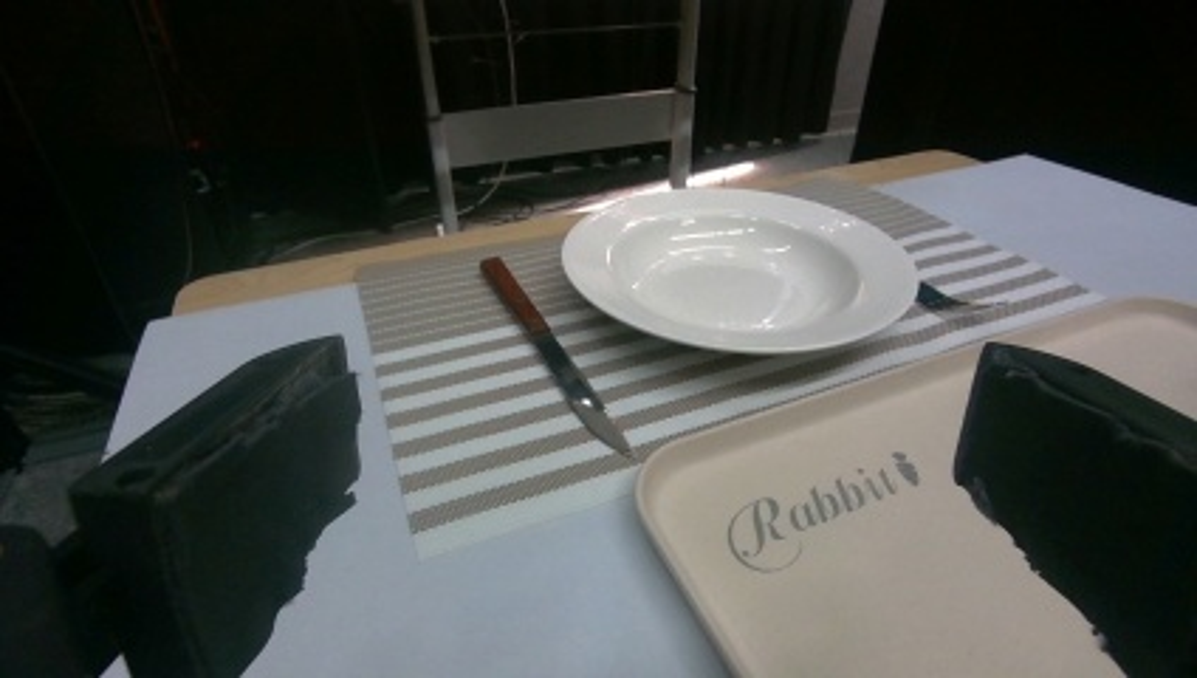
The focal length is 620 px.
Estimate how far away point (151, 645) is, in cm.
6.0
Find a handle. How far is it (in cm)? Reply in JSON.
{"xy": [503, 286], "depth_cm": 40.1}
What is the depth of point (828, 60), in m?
2.561
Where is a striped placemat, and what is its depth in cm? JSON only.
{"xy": [501, 461], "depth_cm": 28.4}
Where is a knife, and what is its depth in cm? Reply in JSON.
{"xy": [582, 402], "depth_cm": 31.6}
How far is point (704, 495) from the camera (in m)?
0.264
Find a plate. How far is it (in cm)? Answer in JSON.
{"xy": [741, 272], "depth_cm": 41.9}
